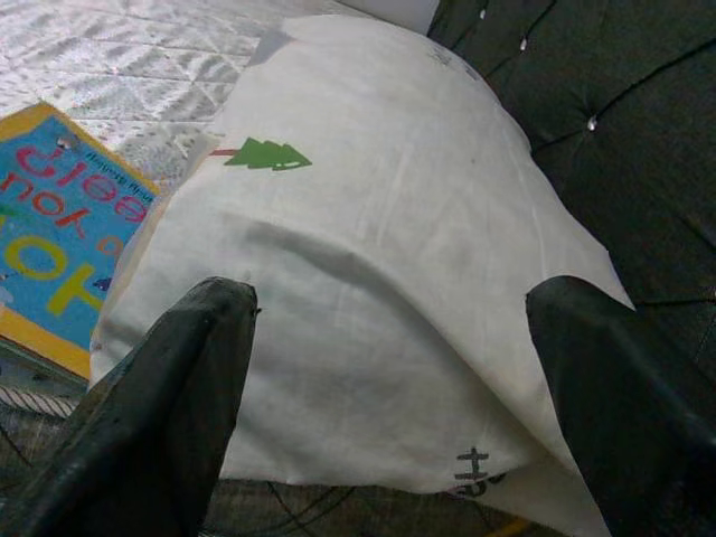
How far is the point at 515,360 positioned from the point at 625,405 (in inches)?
6.29

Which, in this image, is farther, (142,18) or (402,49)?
(142,18)

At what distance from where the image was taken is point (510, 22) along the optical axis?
76.8 centimetres

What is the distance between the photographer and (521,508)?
273 mm

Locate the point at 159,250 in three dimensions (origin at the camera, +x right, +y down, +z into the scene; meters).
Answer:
(-0.100, -0.008, 0.230)

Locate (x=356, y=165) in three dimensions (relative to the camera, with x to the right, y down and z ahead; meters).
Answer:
(-0.001, -0.058, 0.266)

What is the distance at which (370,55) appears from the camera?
0.395 meters

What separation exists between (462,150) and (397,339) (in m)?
0.150

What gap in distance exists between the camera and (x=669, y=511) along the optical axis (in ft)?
0.201

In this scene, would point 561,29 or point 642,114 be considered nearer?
point 642,114

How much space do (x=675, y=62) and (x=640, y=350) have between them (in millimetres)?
462

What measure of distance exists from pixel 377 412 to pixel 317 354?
0.145ft

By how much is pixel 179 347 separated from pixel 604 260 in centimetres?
31.9

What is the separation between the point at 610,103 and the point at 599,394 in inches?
19.53

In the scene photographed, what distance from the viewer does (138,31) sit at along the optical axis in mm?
655

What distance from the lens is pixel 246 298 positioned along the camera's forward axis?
0.312 feet

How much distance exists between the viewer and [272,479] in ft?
0.829

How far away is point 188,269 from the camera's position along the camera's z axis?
0.744 feet

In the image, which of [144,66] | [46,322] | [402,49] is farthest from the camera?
[144,66]

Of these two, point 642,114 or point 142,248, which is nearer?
point 142,248

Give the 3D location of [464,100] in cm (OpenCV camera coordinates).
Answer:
(8.9, -13.7, 38.0)

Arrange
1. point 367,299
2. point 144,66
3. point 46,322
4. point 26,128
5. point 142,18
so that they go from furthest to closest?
point 142,18 > point 144,66 > point 26,128 > point 46,322 > point 367,299

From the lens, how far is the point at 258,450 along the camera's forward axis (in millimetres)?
249
